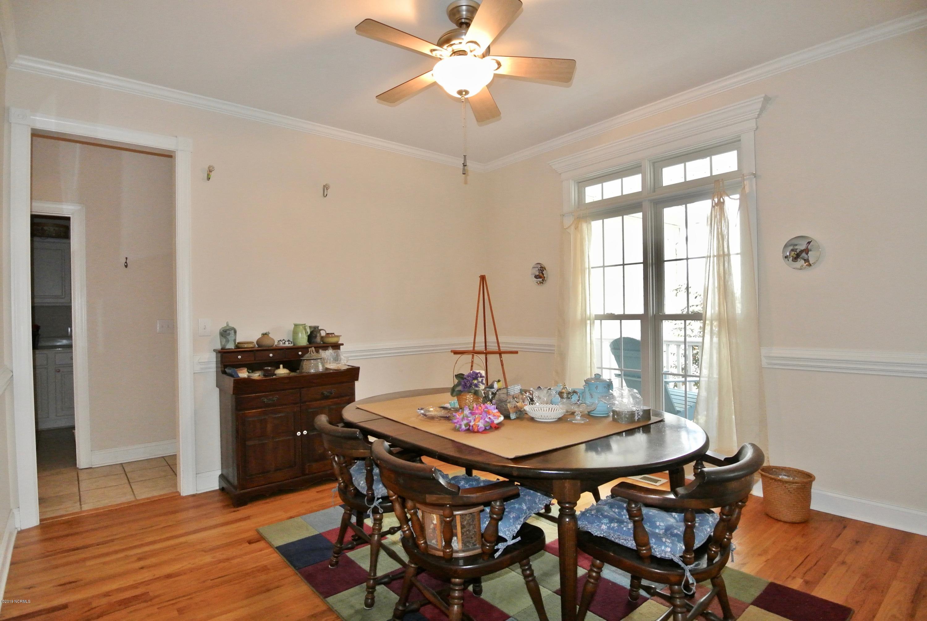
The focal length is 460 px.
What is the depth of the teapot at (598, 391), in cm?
225.6
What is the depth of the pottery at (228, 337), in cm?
316.1
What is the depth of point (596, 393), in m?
2.19
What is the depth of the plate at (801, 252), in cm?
282.3
